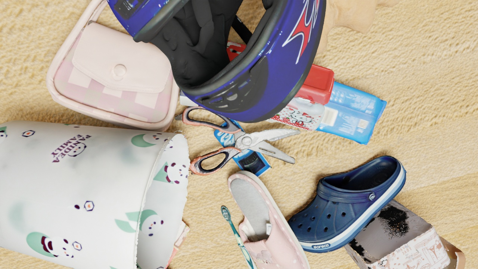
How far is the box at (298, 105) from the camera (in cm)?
58.0
